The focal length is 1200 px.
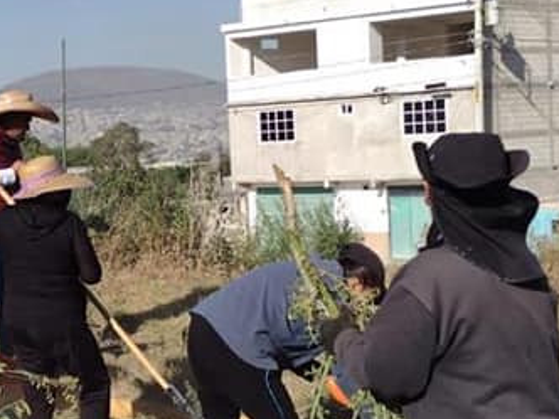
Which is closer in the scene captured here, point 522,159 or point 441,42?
point 522,159

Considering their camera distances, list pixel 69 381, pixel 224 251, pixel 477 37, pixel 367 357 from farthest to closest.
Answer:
pixel 477 37
pixel 224 251
pixel 69 381
pixel 367 357

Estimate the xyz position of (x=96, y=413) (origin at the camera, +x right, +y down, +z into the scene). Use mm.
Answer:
(-829, 931, 5418)

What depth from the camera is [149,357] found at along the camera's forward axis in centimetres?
784

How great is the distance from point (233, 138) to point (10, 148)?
5287 centimetres

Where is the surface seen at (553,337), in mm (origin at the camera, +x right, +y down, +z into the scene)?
(669, 319, 3117)

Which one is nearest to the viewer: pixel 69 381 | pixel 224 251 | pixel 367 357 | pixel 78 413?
pixel 367 357

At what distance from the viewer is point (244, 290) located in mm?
4809

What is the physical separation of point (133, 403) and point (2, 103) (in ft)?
6.43

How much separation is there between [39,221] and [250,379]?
50.9 inches

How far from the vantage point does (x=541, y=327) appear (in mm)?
3072

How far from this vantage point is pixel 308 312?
13.7 ft

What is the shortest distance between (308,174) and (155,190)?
150 ft

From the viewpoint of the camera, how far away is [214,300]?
16.2ft

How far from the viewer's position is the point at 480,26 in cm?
5314

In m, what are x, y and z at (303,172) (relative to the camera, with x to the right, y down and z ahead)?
(1.09, -1.75, 58.15)

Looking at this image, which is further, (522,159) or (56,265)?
(56,265)

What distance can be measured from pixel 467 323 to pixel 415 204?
53303mm

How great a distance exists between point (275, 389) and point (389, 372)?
73.5 inches

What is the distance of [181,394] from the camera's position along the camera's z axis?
6.07 meters

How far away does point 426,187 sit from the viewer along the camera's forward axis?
3.12 meters

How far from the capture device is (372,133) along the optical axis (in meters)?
55.3

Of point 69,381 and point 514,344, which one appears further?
point 69,381
